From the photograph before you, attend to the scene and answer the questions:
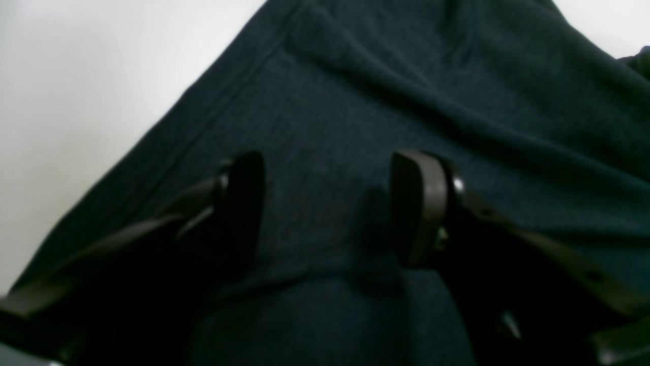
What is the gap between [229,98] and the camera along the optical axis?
5.62 inches

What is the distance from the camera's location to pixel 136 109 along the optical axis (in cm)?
12.9

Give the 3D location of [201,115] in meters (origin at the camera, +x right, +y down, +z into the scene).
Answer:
(-0.064, -0.035, 0.136)

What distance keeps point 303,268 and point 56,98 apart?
0.138 metres

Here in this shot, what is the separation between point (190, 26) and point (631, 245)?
0.842 ft

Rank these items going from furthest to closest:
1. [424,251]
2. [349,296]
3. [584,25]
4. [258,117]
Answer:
1. [584,25]
2. [258,117]
3. [349,296]
4. [424,251]

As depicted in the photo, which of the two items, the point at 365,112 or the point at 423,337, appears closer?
the point at 423,337

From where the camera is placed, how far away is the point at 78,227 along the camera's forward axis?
114 mm

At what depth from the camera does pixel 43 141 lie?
11.9 cm

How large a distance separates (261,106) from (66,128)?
0.285 ft

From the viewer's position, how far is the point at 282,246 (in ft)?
0.391

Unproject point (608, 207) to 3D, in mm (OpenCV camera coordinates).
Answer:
(145, 11, 141)

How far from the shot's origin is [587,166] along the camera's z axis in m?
0.142

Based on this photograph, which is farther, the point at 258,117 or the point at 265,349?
the point at 258,117

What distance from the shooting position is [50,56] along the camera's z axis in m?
0.131

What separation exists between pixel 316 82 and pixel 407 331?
12.9 cm

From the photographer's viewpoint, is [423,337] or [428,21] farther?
[428,21]

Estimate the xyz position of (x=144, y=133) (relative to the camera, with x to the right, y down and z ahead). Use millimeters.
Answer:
(-86, -24, 127)

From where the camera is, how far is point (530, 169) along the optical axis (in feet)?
0.470

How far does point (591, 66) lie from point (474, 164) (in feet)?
0.387

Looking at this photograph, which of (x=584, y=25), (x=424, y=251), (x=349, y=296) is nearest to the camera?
(x=424, y=251)

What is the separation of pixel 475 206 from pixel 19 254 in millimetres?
169

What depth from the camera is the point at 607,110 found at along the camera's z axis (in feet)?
0.553
